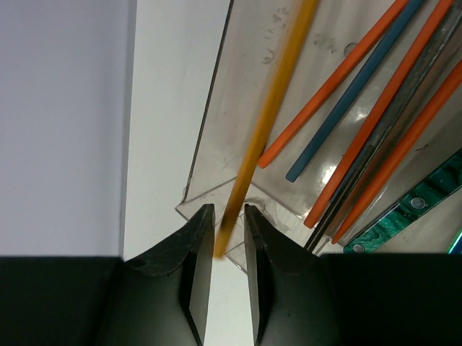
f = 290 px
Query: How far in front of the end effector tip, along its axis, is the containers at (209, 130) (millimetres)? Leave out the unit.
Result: 95
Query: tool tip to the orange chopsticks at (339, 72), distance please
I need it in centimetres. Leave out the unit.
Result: 9.5
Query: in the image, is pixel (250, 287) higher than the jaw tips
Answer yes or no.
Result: no
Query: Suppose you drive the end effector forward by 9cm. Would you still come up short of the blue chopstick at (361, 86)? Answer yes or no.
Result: no
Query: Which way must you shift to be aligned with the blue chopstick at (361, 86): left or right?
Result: right
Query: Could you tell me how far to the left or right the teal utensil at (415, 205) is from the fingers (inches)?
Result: right by 3.6
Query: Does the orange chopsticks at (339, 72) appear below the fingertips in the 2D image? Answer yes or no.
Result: no
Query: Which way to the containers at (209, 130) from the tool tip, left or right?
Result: left
